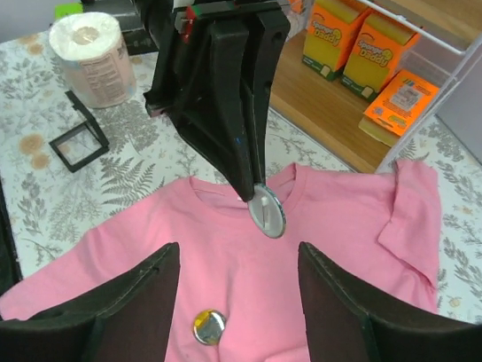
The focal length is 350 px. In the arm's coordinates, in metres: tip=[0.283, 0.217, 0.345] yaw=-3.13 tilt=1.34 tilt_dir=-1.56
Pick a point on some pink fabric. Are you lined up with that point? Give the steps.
Pink fabric: pixel (376, 223)
Where the gripper would land if lowered straight down: (236, 337)
Error right in the image ≈ 0.204 m
Error up in the image ≈ 0.160 m
Image right, in the arm's axes = (cos(yaw), sin(yaw)) = (cos(-3.13), sin(-3.13)) = (-1.000, -0.012)
Image up, in the arm's axes = (-sin(yaw), cos(yaw)) = (0.012, -1.000)
Move = error right · image right + error up · image up = 0.204 · (-1.000, -0.012) + 0.160 · (0.012, -1.000) = (-0.202, -0.162) m
New position = tip + move = (0.283, 0.217) + (-0.202, -0.162) = (0.081, 0.055) m
Length of the move = √((-0.202)² + (-0.162)²) = 0.259 m
Lined up (within 0.02 m)? 0.259 ≥ 0.02, so no
